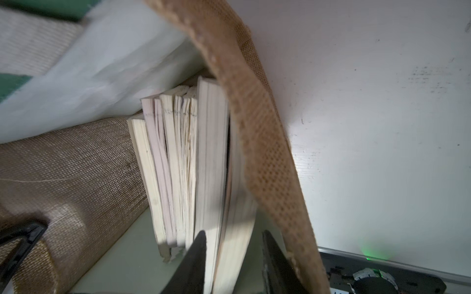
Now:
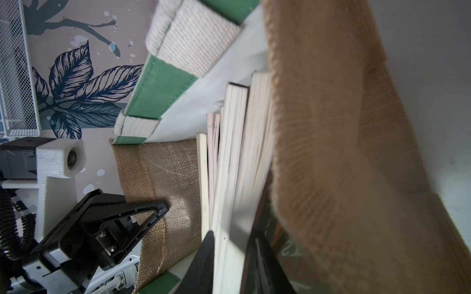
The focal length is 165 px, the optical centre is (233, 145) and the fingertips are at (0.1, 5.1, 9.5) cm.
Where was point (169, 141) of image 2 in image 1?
[15, 141]
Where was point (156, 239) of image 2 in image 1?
[37, 270]
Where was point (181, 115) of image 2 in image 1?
[23, 109]
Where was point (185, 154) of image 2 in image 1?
[54, 151]
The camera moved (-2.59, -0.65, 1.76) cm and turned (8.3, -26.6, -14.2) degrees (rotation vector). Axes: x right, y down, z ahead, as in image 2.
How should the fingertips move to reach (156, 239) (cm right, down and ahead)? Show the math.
Match in image 1: (37, 270)
Lens distortion: small, but non-square pixels can throw off triangulation
Depth by eye ≈ 21.8 cm
Right of the camera ≈ -10.3 cm
Down from the camera ≈ 11.7 cm
From the fingertips = (right, down, depth) - fingertips = (-10.3, 11.7, 21.8) - (0.1, 5.1, 9.5) = (-10.4, 6.6, 12.3) cm
Would the fingertips close on that exact spot? no
